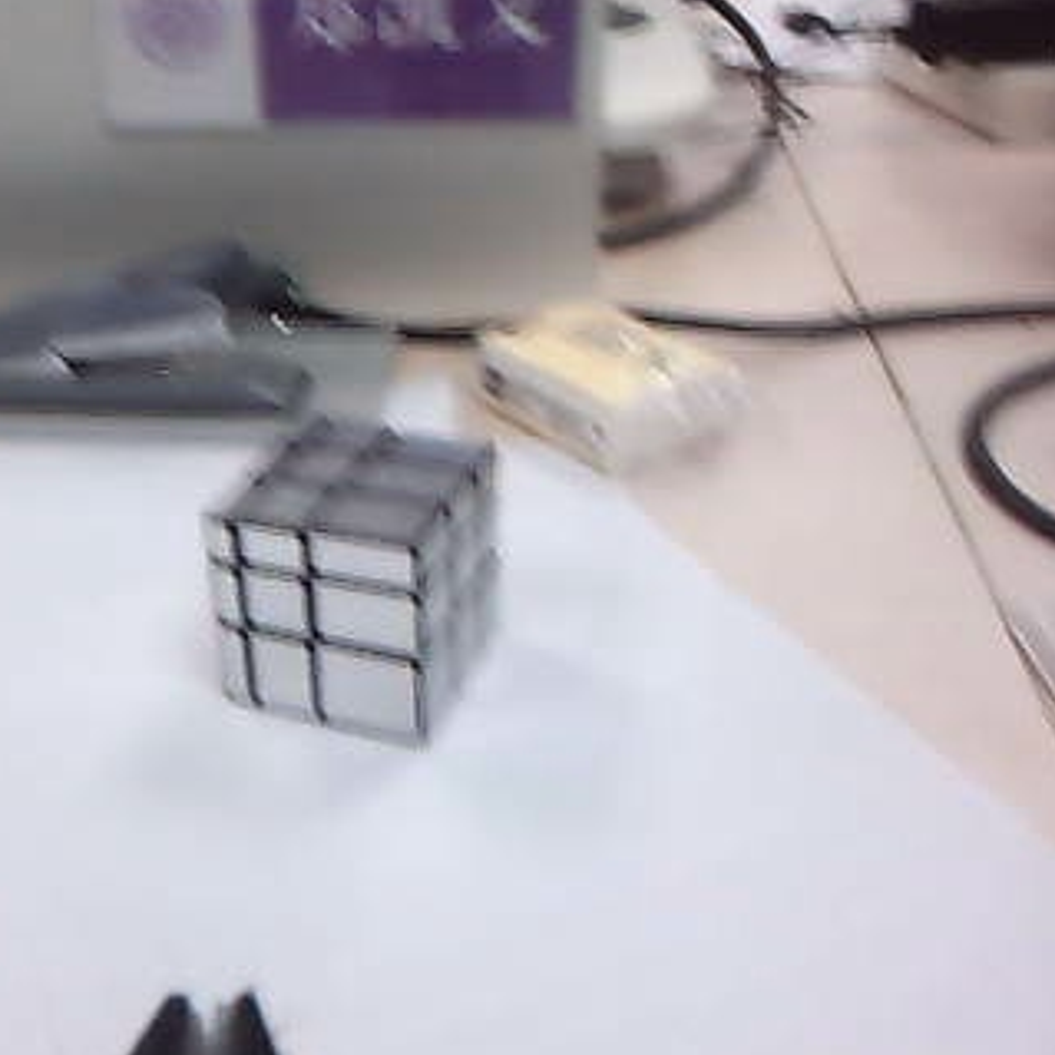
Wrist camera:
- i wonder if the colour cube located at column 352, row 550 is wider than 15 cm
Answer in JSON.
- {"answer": false}
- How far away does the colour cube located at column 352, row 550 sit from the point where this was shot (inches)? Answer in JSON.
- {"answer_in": 14.0}
